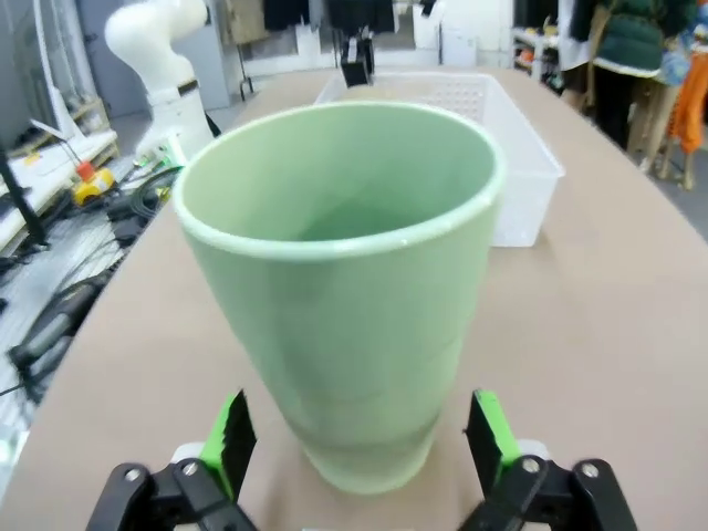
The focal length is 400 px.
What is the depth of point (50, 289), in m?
0.554
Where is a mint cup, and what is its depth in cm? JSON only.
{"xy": [343, 298], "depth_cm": 7.8}
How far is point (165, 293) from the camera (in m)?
0.307
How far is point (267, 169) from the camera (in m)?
0.130
